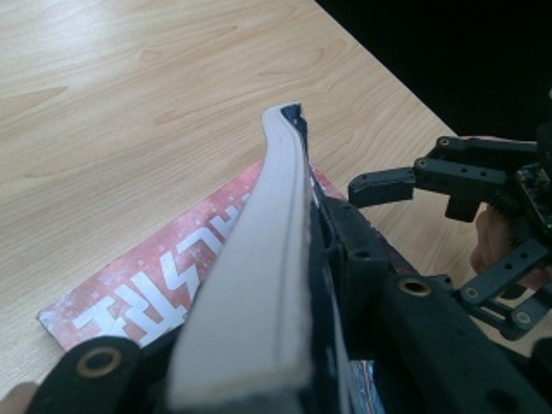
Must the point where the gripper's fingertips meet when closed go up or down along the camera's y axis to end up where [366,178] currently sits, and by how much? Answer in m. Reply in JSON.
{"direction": "up", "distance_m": 0.024}

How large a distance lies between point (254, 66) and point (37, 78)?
6.98 inches

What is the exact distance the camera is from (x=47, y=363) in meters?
0.173

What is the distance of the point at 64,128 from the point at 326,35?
11.91 inches

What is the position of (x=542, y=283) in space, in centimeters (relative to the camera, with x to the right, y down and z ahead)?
(13.6, 3.9, 19.5)

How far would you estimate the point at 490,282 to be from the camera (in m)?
0.181

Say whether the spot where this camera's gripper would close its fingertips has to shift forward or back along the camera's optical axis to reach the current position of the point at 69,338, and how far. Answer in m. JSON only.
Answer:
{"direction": "forward", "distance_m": 0.047}

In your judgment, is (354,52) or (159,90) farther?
(354,52)

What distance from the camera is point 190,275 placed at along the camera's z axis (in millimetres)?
196

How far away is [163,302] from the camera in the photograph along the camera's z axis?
0.183 meters

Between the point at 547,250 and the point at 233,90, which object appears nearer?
the point at 547,250

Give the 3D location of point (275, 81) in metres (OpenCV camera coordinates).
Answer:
(-0.001, -0.115, 0.343)

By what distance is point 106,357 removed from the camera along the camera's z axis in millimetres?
60

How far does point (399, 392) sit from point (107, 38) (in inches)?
12.44

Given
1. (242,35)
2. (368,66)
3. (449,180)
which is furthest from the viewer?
(368,66)

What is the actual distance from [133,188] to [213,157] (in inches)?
2.49

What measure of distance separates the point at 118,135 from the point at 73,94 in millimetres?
43

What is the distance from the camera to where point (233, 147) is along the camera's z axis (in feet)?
0.935

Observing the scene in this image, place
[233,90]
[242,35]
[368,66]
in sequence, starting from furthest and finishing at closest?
[368,66] > [242,35] > [233,90]

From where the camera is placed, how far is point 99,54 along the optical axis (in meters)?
0.275

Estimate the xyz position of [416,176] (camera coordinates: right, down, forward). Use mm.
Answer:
(83, -18, 224)

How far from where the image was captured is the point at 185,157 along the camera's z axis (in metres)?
0.262

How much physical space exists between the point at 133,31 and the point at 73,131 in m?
0.117

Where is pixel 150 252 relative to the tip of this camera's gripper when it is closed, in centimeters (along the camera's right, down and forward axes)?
(-7.1, 1.7, 8.0)

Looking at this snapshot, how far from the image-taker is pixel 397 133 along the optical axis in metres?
0.381

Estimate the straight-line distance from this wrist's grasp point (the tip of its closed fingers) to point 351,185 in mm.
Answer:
124
